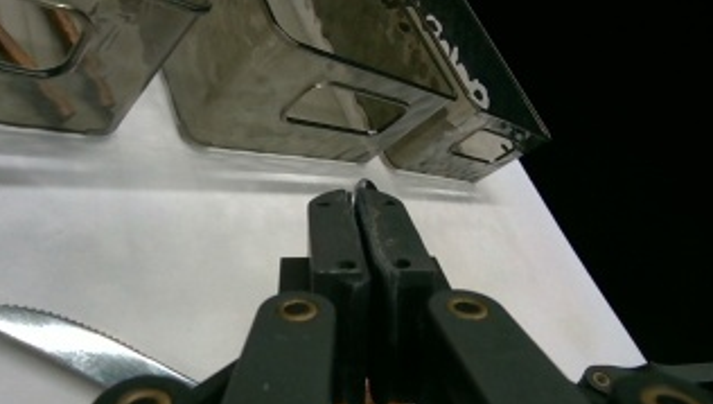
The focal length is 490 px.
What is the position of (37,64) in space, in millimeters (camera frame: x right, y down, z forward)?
(-130, -56, 186)

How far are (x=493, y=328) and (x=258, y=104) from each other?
17.8 centimetres

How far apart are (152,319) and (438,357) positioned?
135 mm

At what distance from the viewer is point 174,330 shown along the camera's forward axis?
176mm

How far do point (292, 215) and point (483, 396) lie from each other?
0.685 ft

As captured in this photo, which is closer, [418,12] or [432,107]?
[432,107]

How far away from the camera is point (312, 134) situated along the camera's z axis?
10.51 inches

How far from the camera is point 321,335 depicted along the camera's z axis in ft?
0.215

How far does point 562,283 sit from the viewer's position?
1.653 ft

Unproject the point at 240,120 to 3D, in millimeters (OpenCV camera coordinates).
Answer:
(-55, -39, 228)

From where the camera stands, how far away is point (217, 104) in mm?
215

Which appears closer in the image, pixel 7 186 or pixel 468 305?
pixel 468 305

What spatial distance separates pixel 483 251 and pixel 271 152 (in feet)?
0.712

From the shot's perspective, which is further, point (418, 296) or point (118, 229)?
point (118, 229)

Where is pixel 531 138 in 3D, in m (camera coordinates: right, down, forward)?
(0.144, -0.053, 0.420)

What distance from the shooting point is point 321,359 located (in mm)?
61

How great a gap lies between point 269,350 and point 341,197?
0.056 meters

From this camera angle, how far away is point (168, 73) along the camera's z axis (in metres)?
0.234

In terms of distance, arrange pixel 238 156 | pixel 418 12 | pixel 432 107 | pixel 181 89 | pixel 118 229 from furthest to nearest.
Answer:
pixel 418 12 → pixel 432 107 → pixel 238 156 → pixel 181 89 → pixel 118 229

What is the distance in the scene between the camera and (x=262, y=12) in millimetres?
191

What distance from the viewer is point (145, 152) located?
0.208 m

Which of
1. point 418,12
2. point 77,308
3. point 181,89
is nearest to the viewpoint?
point 77,308

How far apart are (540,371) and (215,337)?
15.2 centimetres
